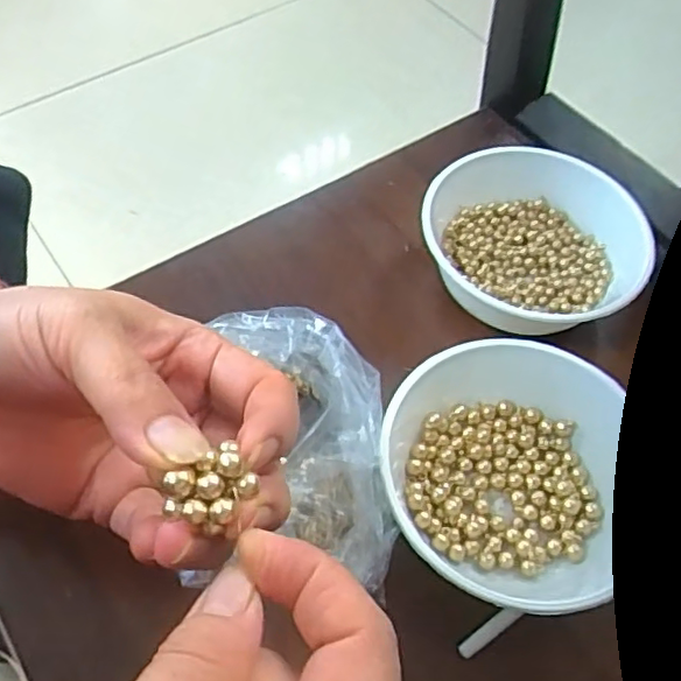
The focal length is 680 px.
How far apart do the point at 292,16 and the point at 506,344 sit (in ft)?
3.858

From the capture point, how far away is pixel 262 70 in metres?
1.256

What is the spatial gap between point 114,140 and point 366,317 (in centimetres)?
101.9

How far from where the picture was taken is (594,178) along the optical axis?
1.207 ft

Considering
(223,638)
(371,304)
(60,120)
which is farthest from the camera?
(60,120)

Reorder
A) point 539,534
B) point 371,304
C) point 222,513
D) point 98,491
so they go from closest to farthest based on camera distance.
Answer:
point 222,513
point 98,491
point 539,534
point 371,304

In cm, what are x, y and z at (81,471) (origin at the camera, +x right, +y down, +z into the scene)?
(-8.8, 4.5, 23.2)

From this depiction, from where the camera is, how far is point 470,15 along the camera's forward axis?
1366 millimetres

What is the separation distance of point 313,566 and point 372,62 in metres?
1.205

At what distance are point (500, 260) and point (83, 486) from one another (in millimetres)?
249

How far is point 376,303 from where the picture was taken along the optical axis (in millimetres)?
369

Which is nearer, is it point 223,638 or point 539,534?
point 223,638

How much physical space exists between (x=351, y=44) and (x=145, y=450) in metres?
1.211

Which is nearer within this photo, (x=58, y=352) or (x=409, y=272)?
(x=58, y=352)

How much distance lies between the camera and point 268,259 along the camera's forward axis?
14.95 inches

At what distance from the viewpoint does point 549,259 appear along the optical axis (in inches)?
14.88

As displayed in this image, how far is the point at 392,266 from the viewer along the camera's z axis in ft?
1.255

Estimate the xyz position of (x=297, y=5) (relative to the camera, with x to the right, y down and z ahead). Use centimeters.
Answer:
(-8.2, -64.4, 131.1)

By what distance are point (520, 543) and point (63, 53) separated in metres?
1.342

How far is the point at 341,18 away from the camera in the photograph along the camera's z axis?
1.265 m

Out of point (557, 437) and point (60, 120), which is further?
point (60, 120)

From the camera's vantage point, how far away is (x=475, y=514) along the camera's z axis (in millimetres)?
298

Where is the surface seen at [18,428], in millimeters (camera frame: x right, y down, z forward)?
(-106, 29, 224)
